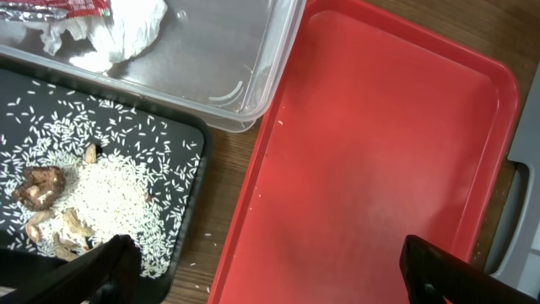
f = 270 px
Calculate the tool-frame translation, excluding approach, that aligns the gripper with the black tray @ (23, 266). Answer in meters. To center the black tray @ (23, 266) on the tool axis, the gripper moves 0.233 m left and 0.136 m down.
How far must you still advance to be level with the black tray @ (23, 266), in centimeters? The along-axis distance from the fingertips to the black tray @ (23, 266) works out to 11.1 cm.
